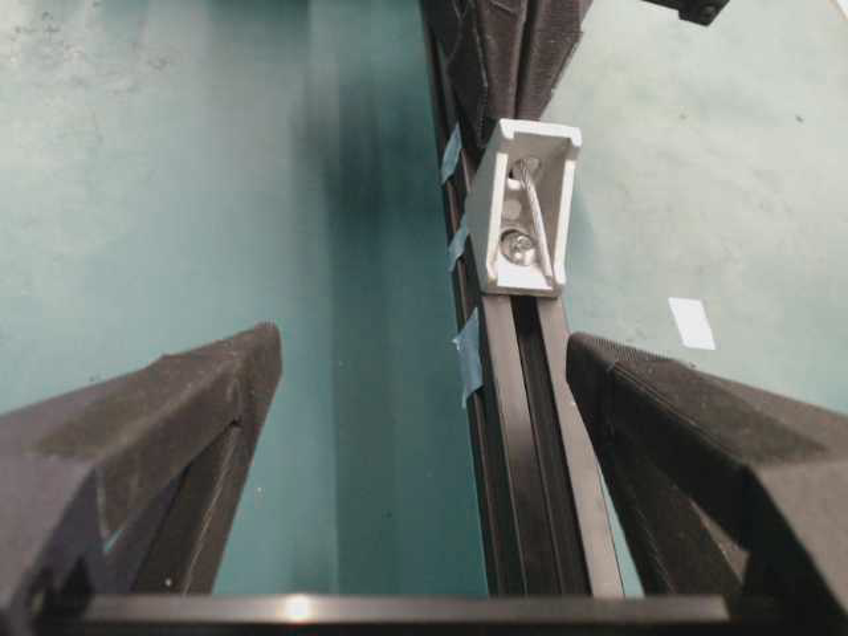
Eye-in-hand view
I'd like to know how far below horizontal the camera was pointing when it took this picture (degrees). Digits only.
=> 51
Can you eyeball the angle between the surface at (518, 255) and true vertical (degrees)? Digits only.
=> 81
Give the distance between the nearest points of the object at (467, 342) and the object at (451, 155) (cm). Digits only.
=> 4.7
